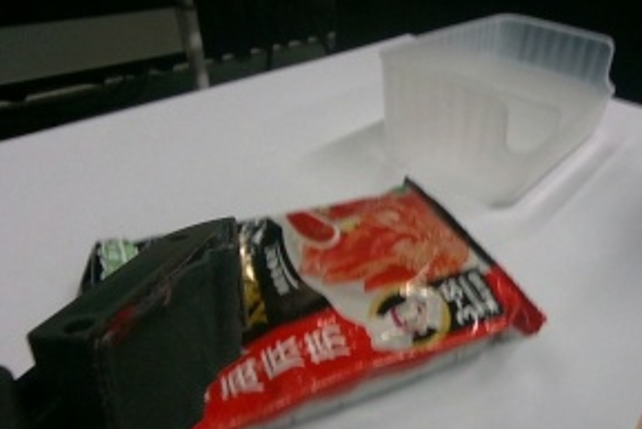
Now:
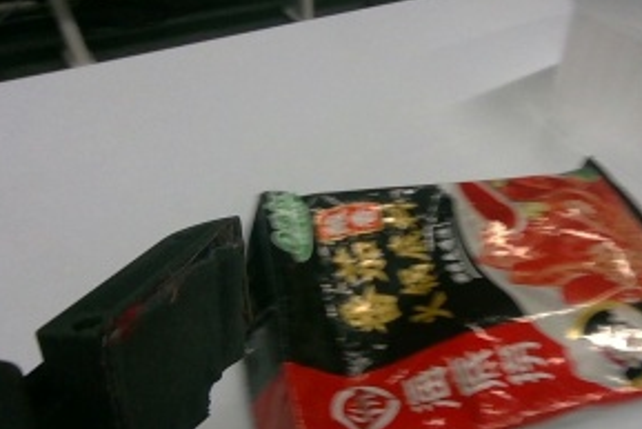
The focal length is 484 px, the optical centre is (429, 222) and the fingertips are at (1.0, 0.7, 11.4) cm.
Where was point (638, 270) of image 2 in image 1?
[432, 255]
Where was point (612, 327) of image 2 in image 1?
[404, 304]
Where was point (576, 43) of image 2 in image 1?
[390, 88]
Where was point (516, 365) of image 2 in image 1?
[316, 348]
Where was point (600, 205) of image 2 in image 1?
[407, 212]
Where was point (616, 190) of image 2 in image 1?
[428, 199]
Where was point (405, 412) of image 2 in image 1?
[218, 402]
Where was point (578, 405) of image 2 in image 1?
[369, 370]
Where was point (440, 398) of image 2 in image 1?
[248, 386]
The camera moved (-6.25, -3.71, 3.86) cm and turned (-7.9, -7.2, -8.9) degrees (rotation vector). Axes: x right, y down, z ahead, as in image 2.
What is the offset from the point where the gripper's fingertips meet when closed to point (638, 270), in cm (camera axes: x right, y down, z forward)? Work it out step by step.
In image 1: (432, 255)
Lens distortion: small
Corrected for the turn = (432, 255) rotated by (7.9, 7.2, 8.9) degrees = (493, 193)
Parallax in x = 493 − 638 = -145 px
Pixels from centre = 493 − 429 = 64 px
Depth = (focal length × move right − pixels from centre × move ahead) / parallax = (484 × (-6.25) − 64 × 3.86) / (-145) = (-3025 − 247.04) / (-145) = -3272.04 / (-145) = 22.6 cm
Right of the camera = (x − centre x) × depth / focal length = (638 − 429) × 22.6 / 484 = 9.8 cm
Down from the camera = (y − centre y) × depth / focal length = (270 − 222) × 22.6 / 484 = 2.2 cm
Offset = (right, down, depth) − fingertips = (9.8, 2.2, 22.6) − (1.0, 0.7, 11.4) = (8.8, 1.5, 11.2) cm
Between the fingers? no
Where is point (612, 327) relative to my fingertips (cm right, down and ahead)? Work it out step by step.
In image 1: (404, 304)
Lens distortion: small
Corrected for the turn = (404, 304) rotated by (7.9, 7.2, 8.9) degrees = (458, 237)
Parallax in x = 458 − 612 = -154 px
Pixels from centre = 458 − 429 = 29 px
Depth = (focal length × move right − pixels from centre × move ahead) / parallax = (484 × (-6.25) − 29 × 3.86) / (-154) = (-3025 − 111.94) / (-154) = -3136.94 / (-154) = 20.4 cm
Right of the camera = (x − centre x) × depth / focal length = (612 − 429) × 20.4 / 484 = 7.7 cm
Down from the camera = (y − centre y) × depth / focal length = (327 − 222) × 20.4 / 484 = 4.4 cm
Offset = (right, down, depth) − fingertips = (7.7, 4.4, 20.4) − (1.0, 0.7, 11.4) = (6.7, 3.7, 9.0) cm
Between the fingers? no
